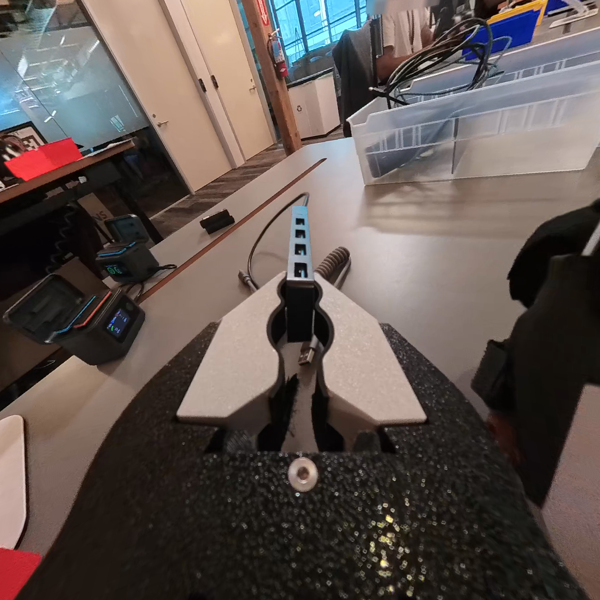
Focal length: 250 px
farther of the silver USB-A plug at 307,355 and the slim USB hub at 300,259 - the silver USB-A plug
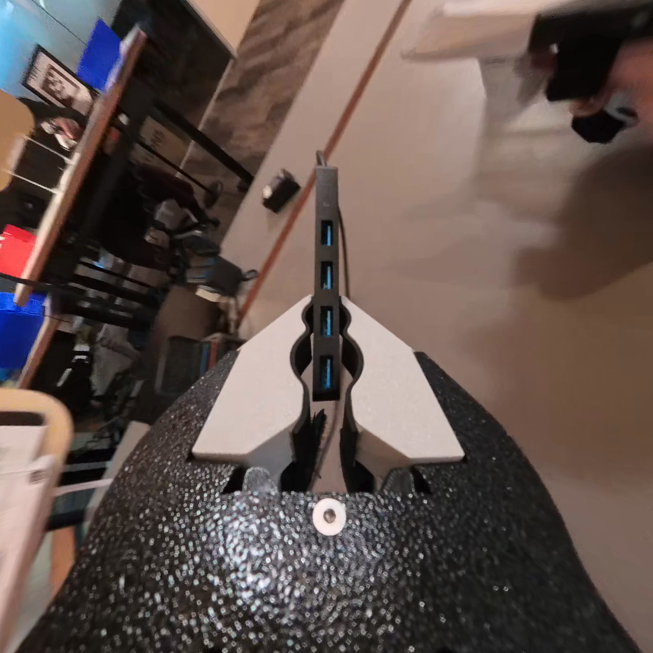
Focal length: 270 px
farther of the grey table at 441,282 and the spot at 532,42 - the grey table at 441,282
